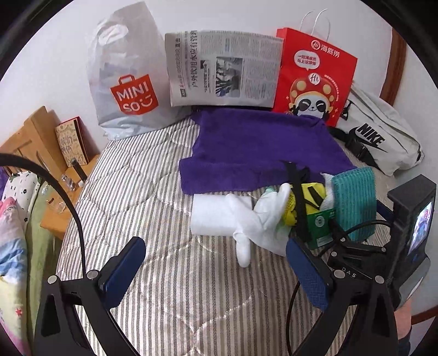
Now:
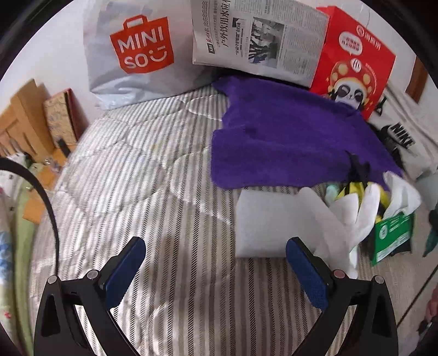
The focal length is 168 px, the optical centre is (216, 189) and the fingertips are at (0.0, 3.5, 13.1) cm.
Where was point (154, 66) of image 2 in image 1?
[144, 110]
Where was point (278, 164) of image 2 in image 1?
[226, 177]
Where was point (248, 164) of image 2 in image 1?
[203, 179]
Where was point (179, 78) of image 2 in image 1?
[164, 115]
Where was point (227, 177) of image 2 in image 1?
[190, 188]
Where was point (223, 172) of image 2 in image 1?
[187, 185]
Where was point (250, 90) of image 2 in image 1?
[217, 120]
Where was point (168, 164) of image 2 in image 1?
[156, 181]
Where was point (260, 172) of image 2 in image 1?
[212, 183]
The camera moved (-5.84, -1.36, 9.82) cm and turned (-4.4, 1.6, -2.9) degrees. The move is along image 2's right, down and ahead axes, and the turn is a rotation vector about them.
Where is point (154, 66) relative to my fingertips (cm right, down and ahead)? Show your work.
In image 1: (144, 110)
Lens distortion: too large to triangulate
Estimated depth ~ 19.7 cm
Right of the camera ~ -9.7 cm
Down from the camera ~ -19.3 cm
Offset = (right, down, depth) - fingertips = (-9.7, -19.3, 19.7) - (0.0, 3.5, 13.1) = (-9.7, -22.8, 6.6) cm
Between the fingers? no
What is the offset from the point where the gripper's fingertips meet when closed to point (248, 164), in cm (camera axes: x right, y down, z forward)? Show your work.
In image 1: (203, 179)
Lens distortion: small
Corrected for the turn = (203, 179) rotated by (4.4, -1.6, 2.9) degrees = (199, 165)
Parallax in x = 199 - 248 = -49 px
Pixels from centre = 199 - 216 = -17 px
Depth = (focal length * move right - pixels from centre * move ahead) / parallax = (168 * (-5.84) - (-17) * 9.82) / (-49) = (-981.12 - (-166.94)) / (-49) = -814.18 / (-49) = 16.6 cm
Right of the camera = (x - centre x) * depth / focal length = (248 - 216) * 16.6 / 168 = 3.2 cm
Down from the camera = (y - centre y) * depth / focal length = (164 - 189) * 16.6 / 168 = -2.5 cm
Offset = (right, down, depth) - fingertips = (3.2, -2.5, 16.6) - (0.0, 3.5, 13.1) = (3.2, -6.0, 3.5) cm
Between the fingers? no
